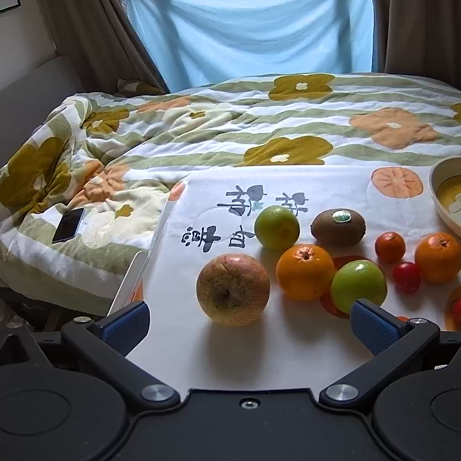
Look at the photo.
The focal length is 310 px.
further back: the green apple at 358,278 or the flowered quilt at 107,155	The flowered quilt
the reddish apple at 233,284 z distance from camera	27.8 cm
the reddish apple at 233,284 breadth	6.9 cm
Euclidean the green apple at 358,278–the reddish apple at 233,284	11.8 cm
